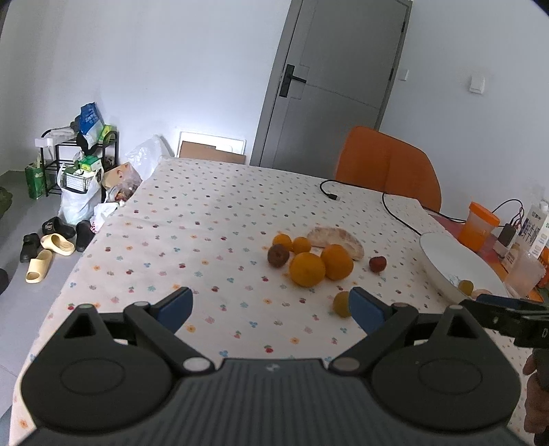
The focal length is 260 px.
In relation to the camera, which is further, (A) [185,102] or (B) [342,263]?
(A) [185,102]

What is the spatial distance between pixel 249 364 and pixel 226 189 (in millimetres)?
413

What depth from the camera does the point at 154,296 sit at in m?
0.21

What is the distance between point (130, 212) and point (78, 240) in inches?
52.02

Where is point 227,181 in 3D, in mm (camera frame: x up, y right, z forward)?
(93, -88, 485)

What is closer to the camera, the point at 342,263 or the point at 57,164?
the point at 342,263

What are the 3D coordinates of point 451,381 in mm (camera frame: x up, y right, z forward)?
(-38, 44, 43)

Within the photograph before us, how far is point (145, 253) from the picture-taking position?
0.844 ft

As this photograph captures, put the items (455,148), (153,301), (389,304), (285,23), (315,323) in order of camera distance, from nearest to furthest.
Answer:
(153,301), (315,323), (389,304), (455,148), (285,23)

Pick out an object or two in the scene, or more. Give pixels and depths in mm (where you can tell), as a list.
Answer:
- small yellow-green fruit (341,304)
- brown fruit (278,255): 289 mm
- white plate (443,254): 403 mm
- pomelo wedge (338,238)
- orange chair (388,165): 864 mm
- clear cup (525,271)

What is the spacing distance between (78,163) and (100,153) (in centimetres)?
18.2

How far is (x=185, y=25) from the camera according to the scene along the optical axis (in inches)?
47.82

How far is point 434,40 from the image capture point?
1058 millimetres

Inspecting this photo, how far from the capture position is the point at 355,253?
346 millimetres

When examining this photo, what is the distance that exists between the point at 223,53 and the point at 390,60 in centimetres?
122.9

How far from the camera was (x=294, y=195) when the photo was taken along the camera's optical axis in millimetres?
494

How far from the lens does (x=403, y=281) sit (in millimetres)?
326

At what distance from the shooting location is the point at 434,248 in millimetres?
398
